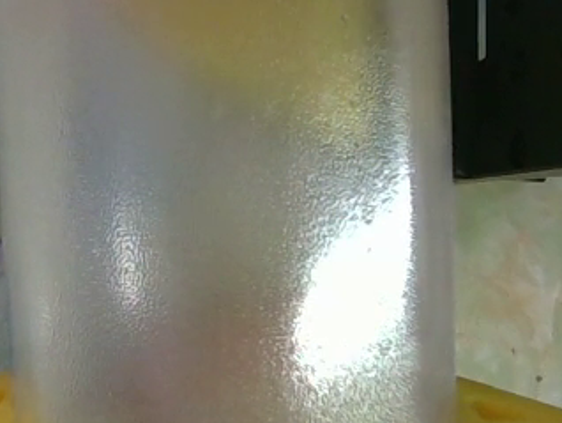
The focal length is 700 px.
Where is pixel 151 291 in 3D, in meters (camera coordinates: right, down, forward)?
(-0.015, 0.009, 0.079)

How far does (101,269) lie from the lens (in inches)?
3.13

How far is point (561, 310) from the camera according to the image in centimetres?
42.6

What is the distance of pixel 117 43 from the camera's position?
7.8 cm

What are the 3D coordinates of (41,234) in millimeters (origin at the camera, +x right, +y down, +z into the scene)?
(-29, 3, 82)

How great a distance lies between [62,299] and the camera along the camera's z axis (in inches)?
3.18

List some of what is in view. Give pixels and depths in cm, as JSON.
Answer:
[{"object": "frosted white-capped bottle", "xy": [216, 167], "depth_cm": 7.9}]

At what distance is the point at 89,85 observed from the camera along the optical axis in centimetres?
7.9

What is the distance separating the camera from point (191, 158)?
0.259 feet

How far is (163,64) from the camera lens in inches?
3.08

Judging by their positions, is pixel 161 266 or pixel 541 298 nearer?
pixel 161 266

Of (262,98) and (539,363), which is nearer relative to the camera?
(262,98)

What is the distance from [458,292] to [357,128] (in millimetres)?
339

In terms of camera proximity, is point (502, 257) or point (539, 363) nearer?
point (539, 363)

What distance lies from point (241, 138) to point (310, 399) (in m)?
0.030

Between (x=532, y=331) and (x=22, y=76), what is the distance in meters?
0.379

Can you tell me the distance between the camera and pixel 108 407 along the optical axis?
8.0 cm
